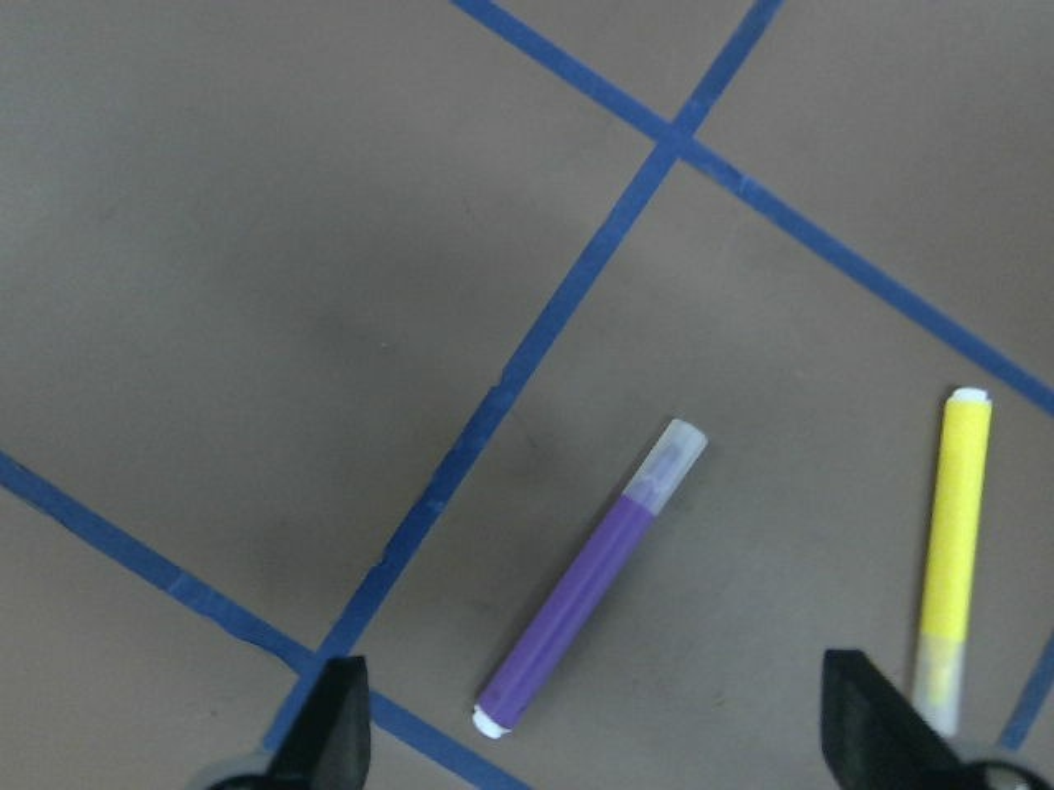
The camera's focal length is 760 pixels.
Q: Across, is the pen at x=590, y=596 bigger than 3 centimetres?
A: no
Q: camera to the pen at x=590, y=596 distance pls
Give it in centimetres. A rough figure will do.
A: 26 centimetres
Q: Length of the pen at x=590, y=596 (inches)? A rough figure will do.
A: 5 inches
